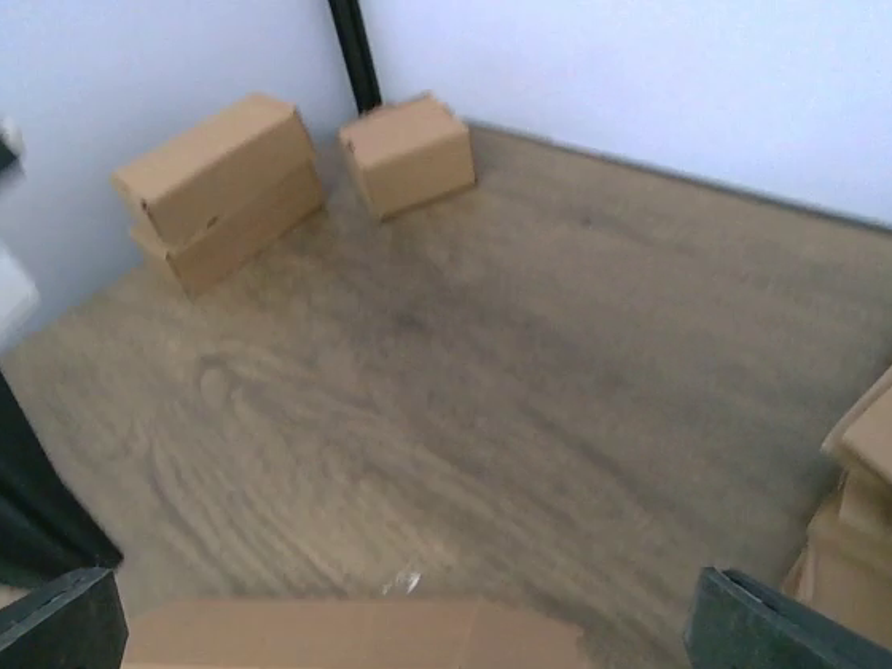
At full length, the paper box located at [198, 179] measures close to 7 in.
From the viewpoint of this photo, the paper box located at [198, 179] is 23 in away.
